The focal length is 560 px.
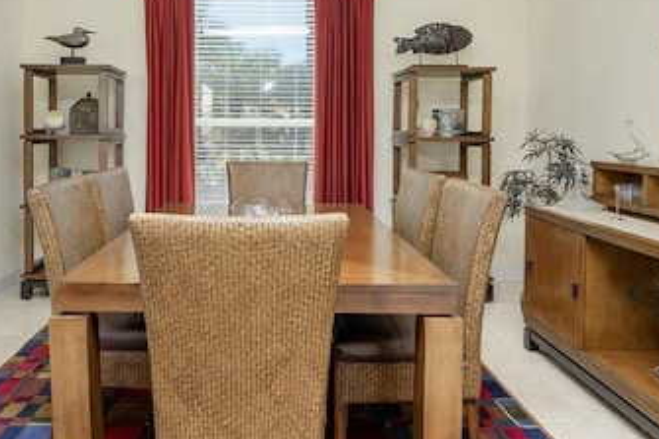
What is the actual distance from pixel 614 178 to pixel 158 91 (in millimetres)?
3013

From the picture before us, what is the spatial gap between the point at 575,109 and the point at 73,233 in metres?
3.25

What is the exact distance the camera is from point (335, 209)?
3109 mm

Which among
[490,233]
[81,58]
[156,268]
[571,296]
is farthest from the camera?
[81,58]

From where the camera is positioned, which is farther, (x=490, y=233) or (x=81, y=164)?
(x=81, y=164)

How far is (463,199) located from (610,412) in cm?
122

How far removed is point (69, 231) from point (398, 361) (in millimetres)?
1182

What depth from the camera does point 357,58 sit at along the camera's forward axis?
13.5ft

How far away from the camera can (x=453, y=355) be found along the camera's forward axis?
1.61 m

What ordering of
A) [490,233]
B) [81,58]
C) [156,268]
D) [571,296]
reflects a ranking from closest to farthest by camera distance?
[156,268]
[490,233]
[571,296]
[81,58]

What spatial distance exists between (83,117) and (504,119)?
3.18 metres

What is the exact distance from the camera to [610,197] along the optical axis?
122 inches

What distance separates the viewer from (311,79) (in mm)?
4261

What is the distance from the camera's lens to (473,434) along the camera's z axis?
209 cm

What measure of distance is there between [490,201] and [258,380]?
38.1 inches

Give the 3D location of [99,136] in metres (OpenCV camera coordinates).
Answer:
(-1.60, -0.58, 3.65)

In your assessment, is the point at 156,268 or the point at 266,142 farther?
the point at 266,142

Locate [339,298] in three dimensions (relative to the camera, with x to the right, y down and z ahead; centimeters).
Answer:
(2, 21, 158)

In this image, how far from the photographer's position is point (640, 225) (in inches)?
101

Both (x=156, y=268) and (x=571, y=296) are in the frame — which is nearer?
(x=156, y=268)

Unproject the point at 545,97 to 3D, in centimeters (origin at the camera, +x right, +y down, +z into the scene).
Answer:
(155, -91, 415)

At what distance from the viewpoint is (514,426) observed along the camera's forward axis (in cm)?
242

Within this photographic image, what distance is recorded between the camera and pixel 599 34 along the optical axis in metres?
3.50
